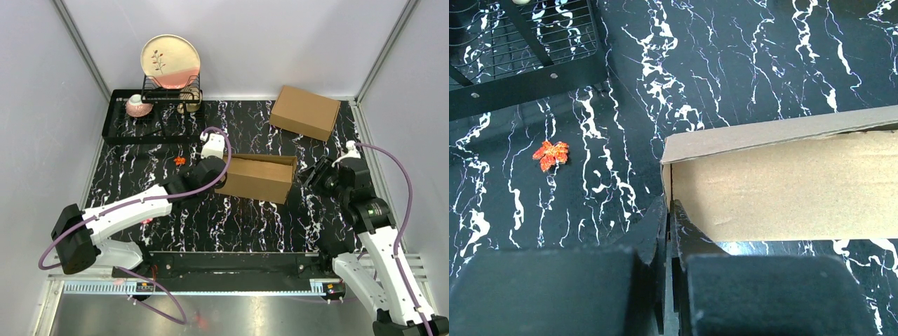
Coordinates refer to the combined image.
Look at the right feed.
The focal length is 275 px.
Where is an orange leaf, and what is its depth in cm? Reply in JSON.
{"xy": [551, 155], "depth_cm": 35.4}
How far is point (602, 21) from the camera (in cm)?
41.4
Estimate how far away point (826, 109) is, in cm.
35.0
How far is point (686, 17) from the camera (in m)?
0.40
